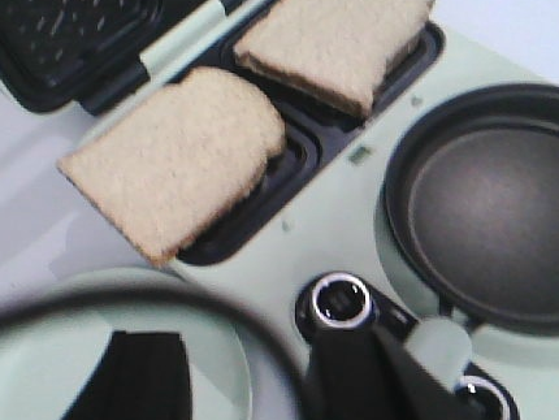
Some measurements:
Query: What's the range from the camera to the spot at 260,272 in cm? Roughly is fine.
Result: 38
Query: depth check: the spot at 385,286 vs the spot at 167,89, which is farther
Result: spot at 167,89
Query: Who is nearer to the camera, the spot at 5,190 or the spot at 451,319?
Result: spot at 451,319
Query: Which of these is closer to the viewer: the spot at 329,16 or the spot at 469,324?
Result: spot at 469,324
